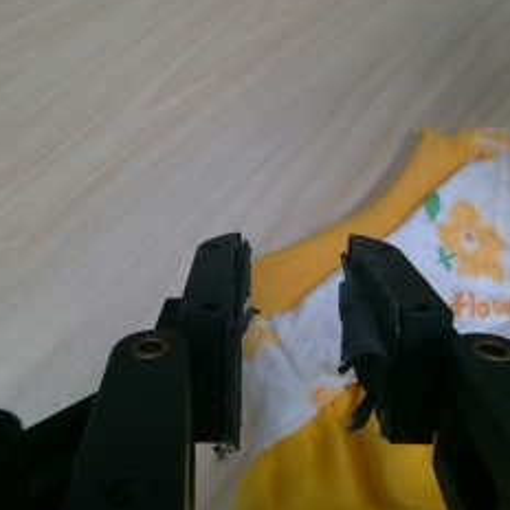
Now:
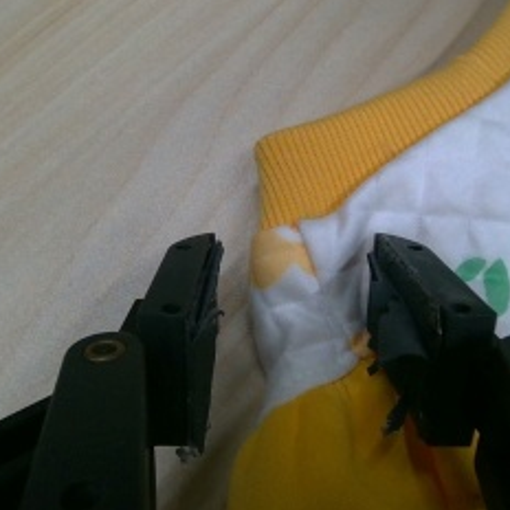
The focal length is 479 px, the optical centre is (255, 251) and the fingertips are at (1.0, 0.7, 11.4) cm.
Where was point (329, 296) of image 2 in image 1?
[292, 363]
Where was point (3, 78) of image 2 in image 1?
[73, 217]
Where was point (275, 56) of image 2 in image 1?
[264, 200]
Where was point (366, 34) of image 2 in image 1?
[328, 182]
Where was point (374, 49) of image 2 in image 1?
[334, 194]
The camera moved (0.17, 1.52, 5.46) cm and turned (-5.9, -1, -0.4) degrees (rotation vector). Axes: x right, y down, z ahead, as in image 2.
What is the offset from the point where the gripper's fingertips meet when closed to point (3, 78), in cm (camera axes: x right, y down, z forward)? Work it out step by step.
Same point in image 1: (73, 217)
Lens distortion: small
Corrected for the turn = (73, 217) rotated by (5.9, 1, 0.4) degrees = (81, 166)
Shift in y = 166 - 78 = 88 px
Pixels from centre = 166 - 251 = -85 px
Depth = (focal length * move down - pixels from centre * move ahead) / shift = (479 * 1.52 - (-85) * 5.46) / 88 = (728.08 - (-464.1)) / 88 = 1192.18 / 88 = 13.5 cm
Right of the camera = (x - centre x) * depth / focal length = (3 - 255) * 13.5 / 479 = -7.1 cm
Down from the camera = (y - centre y) * depth / focal length = (78 - 251) * 13.5 / 479 = -4.9 cm
From the fingertips = (right, down, depth) - fingertips = (-7.1, -4.9, 13.5) - (1.0, 0.7, 11.4) = (-8.1, -5.6, 2.1) cm
Would the fingertips close on that exact spot? no
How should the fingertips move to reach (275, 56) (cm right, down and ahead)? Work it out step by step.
Same point in image 1: (264, 200)
Lens distortion: small
Corrected for the turn = (264, 200) rotated by (5.9, 1, 0.4) degrees = (273, 149)
Shift in y = 149 - 56 = 93 px
Pixels from centre = 149 - 251 = -102 px
Depth = (focal length * move down - pixels from centre * move ahead) / shift = (479 * 1.52 - (-102) * 5.46) / 93 = (728.08 - (-556.92)) / 93 = 1285 / 93 = 13.8 cm
Right of the camera = (x - centre x) * depth / focal length = (275 - 255) * 13.8 / 479 = 0.6 cm
Down from the camera = (y - centre y) * depth / focal length = (56 - 251) * 13.8 / 479 = -5.6 cm
From the fingertips = (right, down, depth) - fingertips = (0.6, -5.6, 13.8) - (1.0, 0.7, 11.4) = (-0.4, -6.3, 2.4) cm
Would the fingertips close on that exact spot? no
